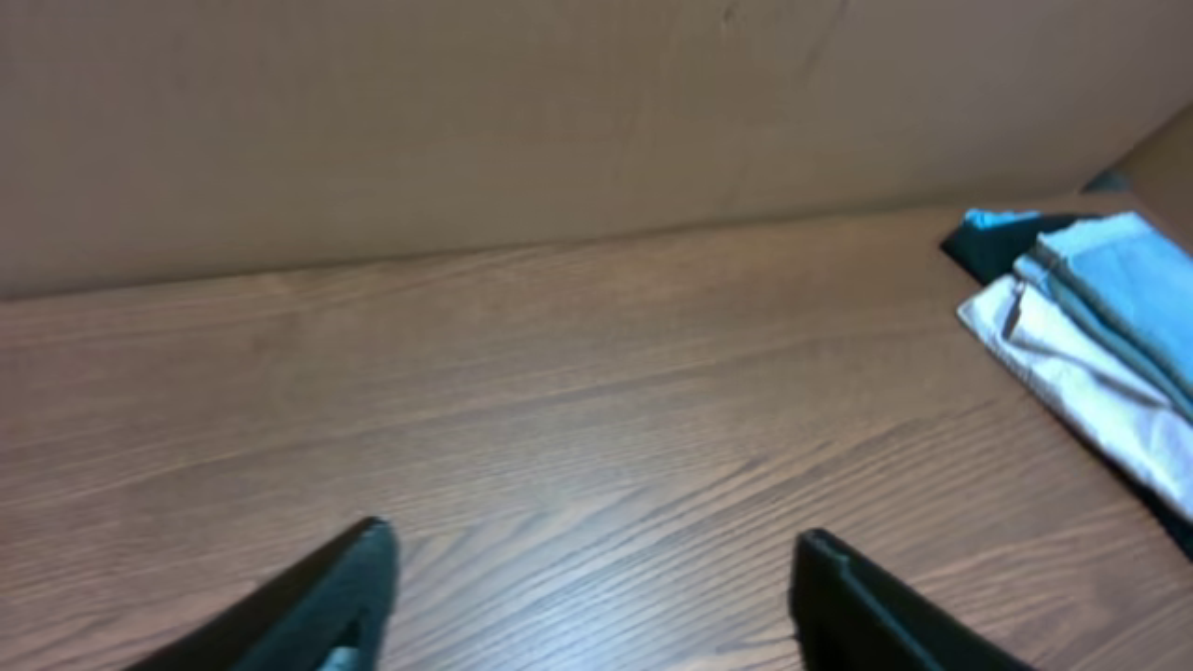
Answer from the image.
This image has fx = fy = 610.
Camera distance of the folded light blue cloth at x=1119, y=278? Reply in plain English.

The range from the camera to the folded light blue cloth at x=1119, y=278 is 62.0 centimeters.

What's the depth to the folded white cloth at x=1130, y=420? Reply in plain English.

The folded white cloth at x=1130, y=420 appears at a camera distance of 56.1 centimeters.

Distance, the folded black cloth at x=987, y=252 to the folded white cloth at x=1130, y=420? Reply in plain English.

The 3D distance between the folded black cloth at x=987, y=252 and the folded white cloth at x=1130, y=420 comes to 22.3 centimeters.

